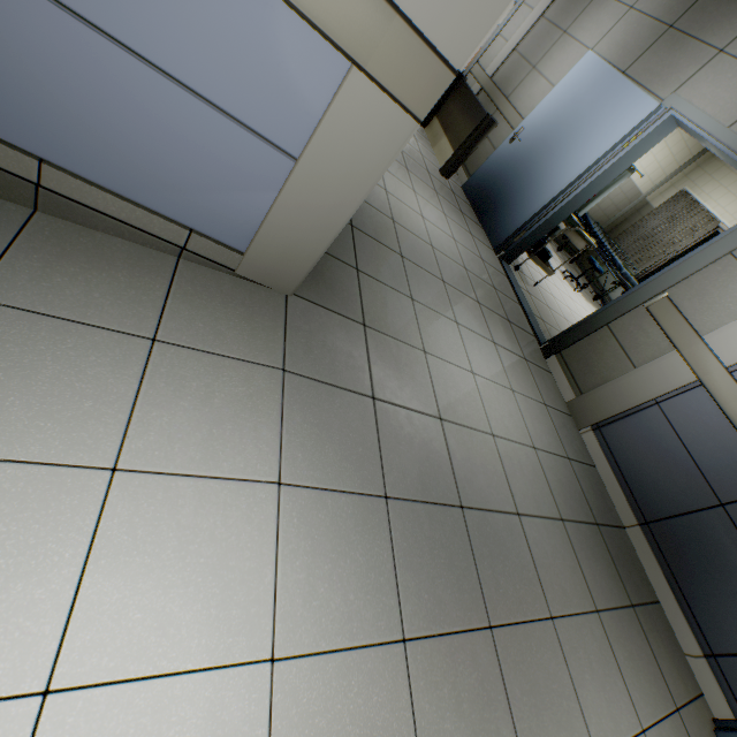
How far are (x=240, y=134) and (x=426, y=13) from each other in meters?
0.69

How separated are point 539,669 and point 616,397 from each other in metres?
2.41

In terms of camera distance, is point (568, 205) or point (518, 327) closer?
point (518, 327)

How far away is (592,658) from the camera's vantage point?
6.16ft

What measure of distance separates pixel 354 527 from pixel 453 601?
547mm

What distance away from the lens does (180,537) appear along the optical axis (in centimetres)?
108

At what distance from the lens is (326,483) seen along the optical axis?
145cm

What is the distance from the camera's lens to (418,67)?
115cm

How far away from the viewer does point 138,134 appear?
4.15 feet

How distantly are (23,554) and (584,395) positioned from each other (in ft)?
12.7

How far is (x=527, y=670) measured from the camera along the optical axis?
1.58 metres

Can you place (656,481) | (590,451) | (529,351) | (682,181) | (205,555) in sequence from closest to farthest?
1. (205,555)
2. (656,481)
3. (590,451)
4. (529,351)
5. (682,181)

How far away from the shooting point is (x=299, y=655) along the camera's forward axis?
1082 mm

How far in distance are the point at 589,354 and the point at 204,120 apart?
3.63 m

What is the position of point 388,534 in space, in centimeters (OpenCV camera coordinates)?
(8, 68, 150)

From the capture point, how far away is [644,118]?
3719 mm

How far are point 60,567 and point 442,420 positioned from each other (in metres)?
1.73

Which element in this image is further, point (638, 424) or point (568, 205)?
point (568, 205)

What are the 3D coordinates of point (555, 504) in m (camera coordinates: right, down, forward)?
(1.25, 0.91, 2.45)

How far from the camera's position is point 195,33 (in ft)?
3.53

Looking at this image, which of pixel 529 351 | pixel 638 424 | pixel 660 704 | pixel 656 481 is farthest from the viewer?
pixel 529 351

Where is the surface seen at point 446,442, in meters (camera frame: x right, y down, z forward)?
(0.44, 0.42, 2.06)

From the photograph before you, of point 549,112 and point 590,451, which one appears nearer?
point 590,451
